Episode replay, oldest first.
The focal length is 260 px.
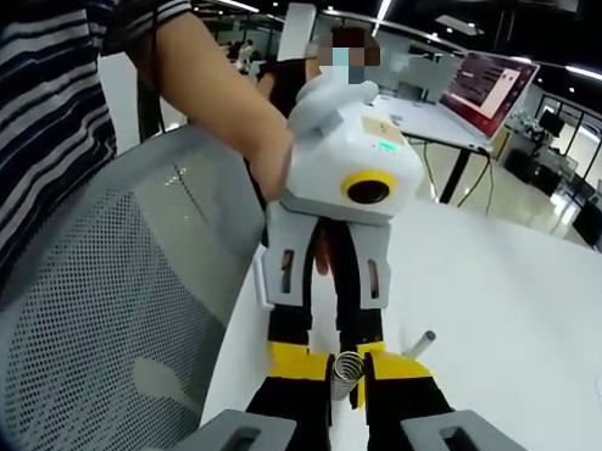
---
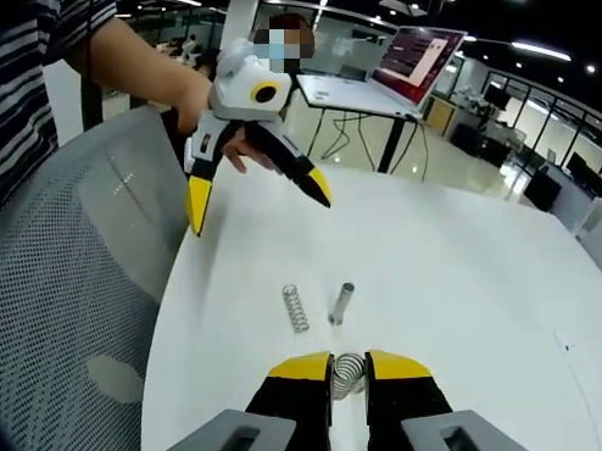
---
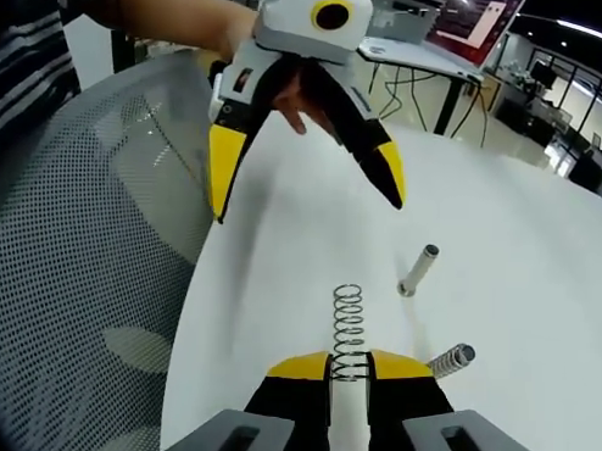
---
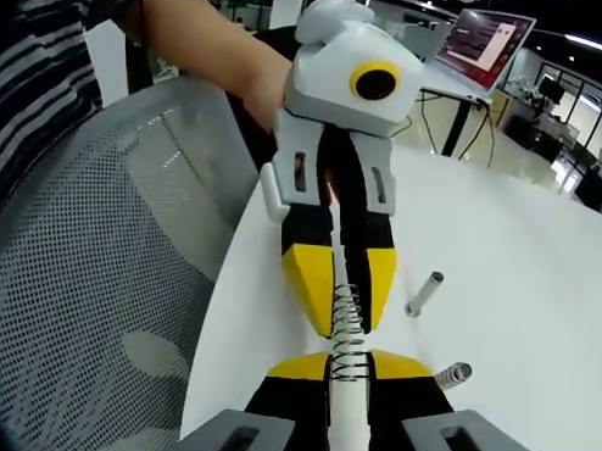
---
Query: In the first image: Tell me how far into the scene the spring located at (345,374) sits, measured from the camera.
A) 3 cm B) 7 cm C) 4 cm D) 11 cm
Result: D
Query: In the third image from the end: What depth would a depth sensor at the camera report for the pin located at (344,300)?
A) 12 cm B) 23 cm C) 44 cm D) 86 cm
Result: B
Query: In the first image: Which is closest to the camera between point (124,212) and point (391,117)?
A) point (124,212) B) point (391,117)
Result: A
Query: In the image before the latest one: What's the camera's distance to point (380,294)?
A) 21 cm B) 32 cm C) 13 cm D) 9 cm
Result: A
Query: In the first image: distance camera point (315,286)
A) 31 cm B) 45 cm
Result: A
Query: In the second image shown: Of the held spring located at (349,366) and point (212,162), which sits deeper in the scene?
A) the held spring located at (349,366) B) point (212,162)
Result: B
